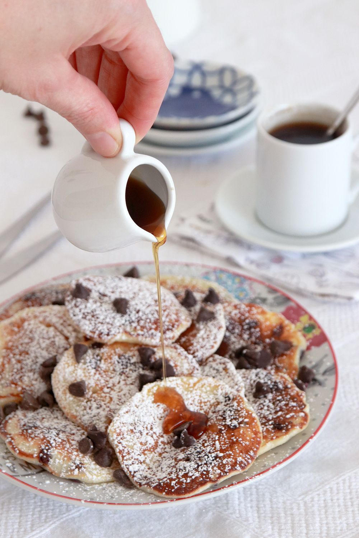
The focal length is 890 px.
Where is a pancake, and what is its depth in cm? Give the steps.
Position in the image: (184, 460)
Opposite edges: (115, 449), (259, 426)
Apparent size = sqrt((259 - 115)**2 + (449 - 426)**2) = 146 px
True size ~ 8.0 cm
Distance = focal length * true size / apparent size = 890 * 8.0 / 146 = 48.8 cm
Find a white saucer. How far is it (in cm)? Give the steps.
Position in the image: (199, 149)
Opposite edges: (136, 152), (253, 136)
Apparent size = sqrt((253 - 136)**2 + (152 - 136)**2) = 118 px
True size ~ 10.4 cm
Distance = focal length * true size / apparent size = 890 * 10.4 / 118 = 78.4 cm
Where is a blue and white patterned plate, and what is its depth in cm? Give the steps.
Position in the image: (205, 96)
Opposite edges: (160, 108), (256, 83)
Apparent size = sqrt((256 - 160)**2 + (108 - 83)**2) = 99 px
True size ~ 9.2 cm
Distance = focal length * true size / apparent size = 890 * 9.2 / 99 = 82.7 cm
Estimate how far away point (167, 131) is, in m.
0.771
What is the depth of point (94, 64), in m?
0.532
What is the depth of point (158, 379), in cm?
52.6
